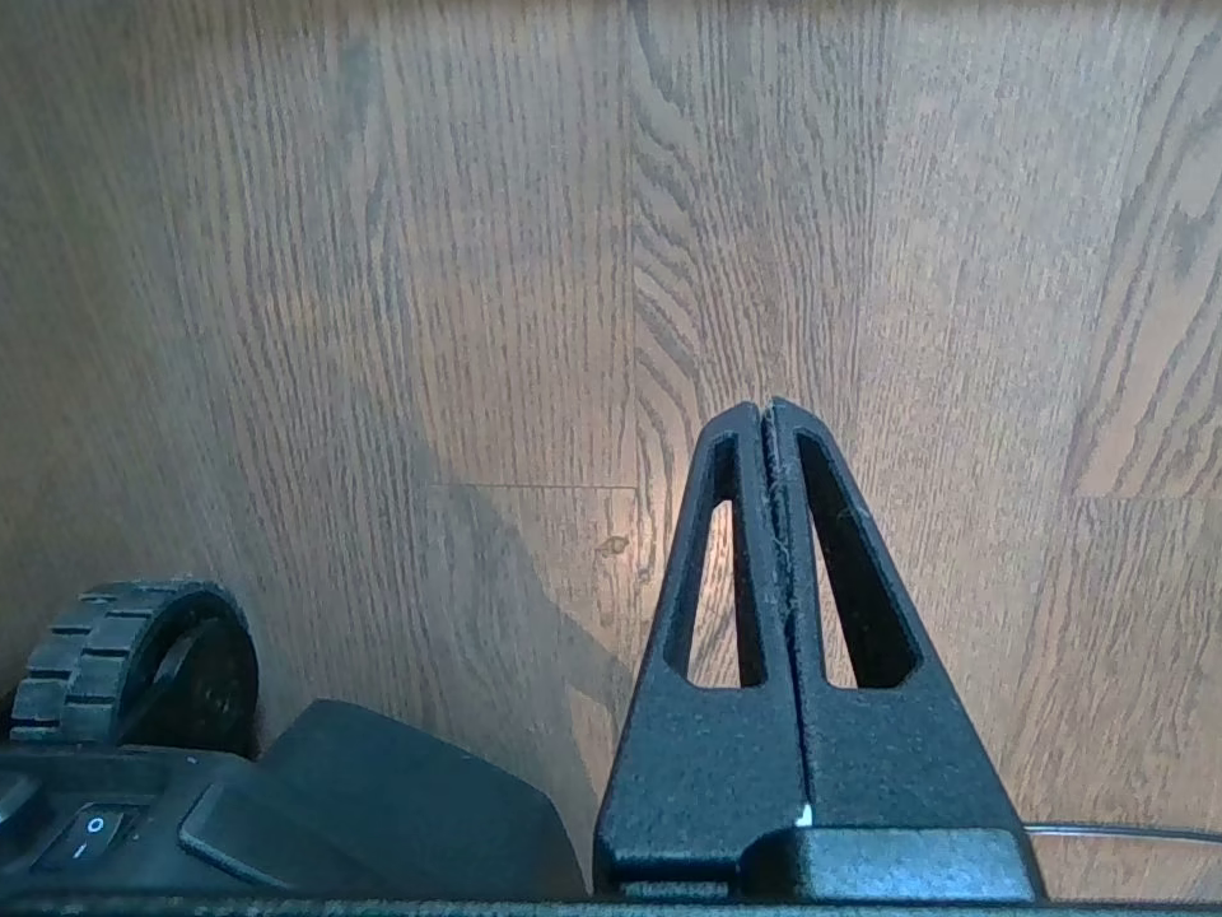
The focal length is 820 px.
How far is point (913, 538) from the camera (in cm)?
49.5
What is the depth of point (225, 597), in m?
0.510
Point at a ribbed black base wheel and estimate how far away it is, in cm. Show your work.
Pixel: (141, 666)
Edge pixels: (31, 656), (256, 669)
Span in the image = √((256 − 31)² + (669 − 656)²) = 225 px
Physical span ≈ 12.2 cm
Distance from the camera = focal length × physical span ÷ span in the image = 820 × 12.2 ÷ 225 = 44.5 cm
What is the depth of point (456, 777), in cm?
51.0
